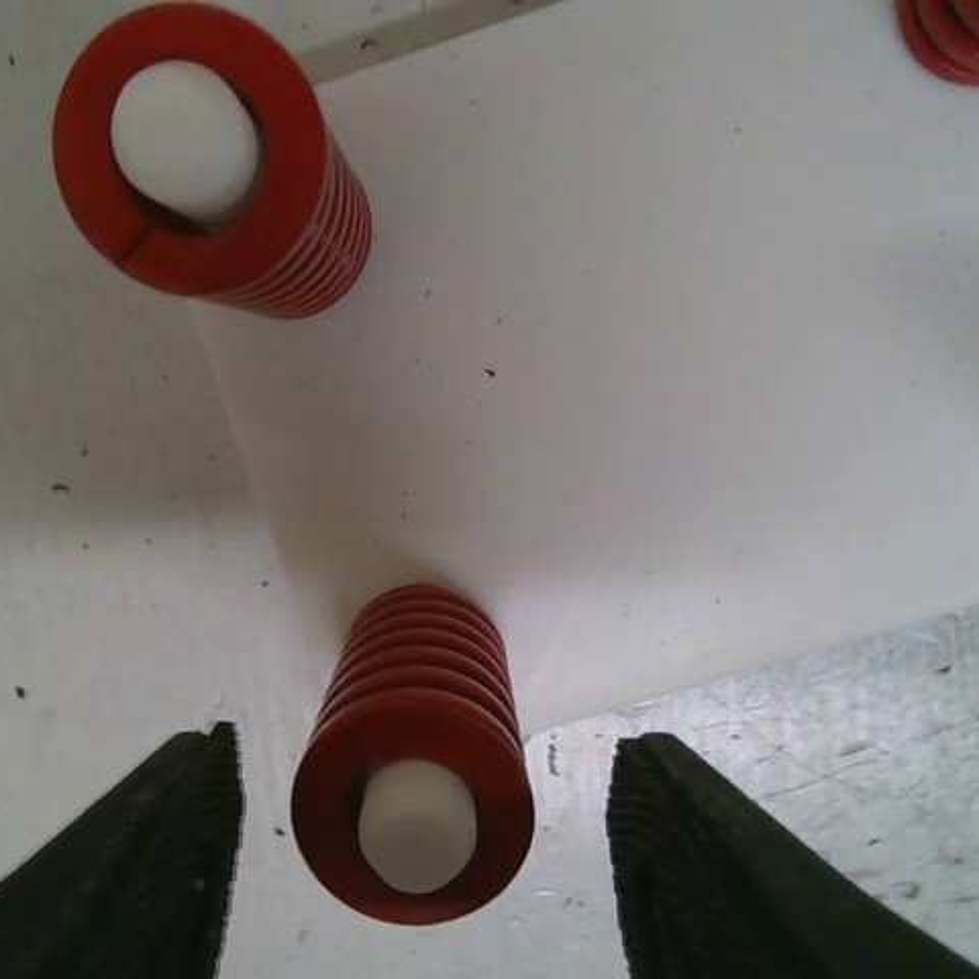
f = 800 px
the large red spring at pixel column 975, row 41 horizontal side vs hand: Right.
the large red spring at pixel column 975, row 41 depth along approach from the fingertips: 6.6 centimetres.
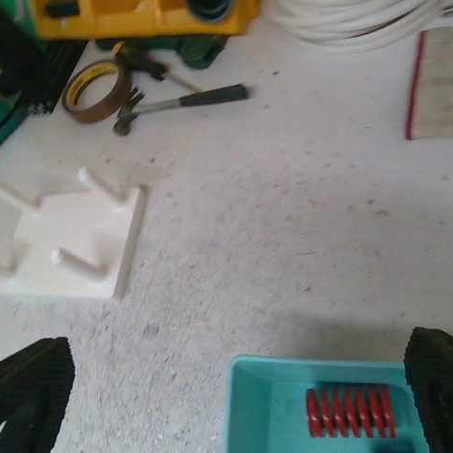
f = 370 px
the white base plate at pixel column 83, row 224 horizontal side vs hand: Left.
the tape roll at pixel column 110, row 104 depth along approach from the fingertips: 40.9 centimetres.
